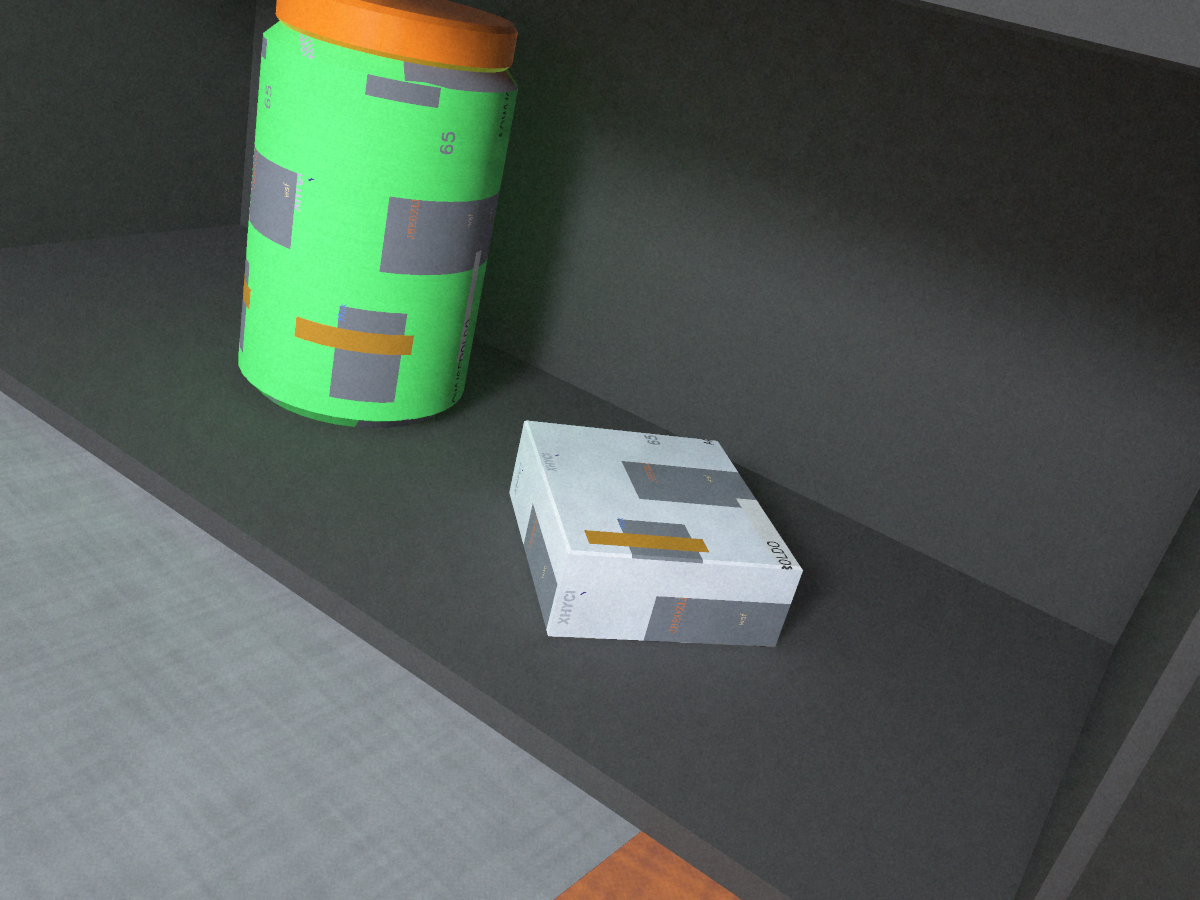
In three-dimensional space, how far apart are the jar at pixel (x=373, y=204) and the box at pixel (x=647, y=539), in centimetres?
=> Around 14.5 centimeters.
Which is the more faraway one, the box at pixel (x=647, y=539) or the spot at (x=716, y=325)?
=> It's the spot at (x=716, y=325).
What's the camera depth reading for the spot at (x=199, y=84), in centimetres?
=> 51.3 centimeters, roughly.
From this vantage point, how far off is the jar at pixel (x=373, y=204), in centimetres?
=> Depth: 34.6 centimeters.
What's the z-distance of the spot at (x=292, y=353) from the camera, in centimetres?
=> 37.2 centimeters, roughly.
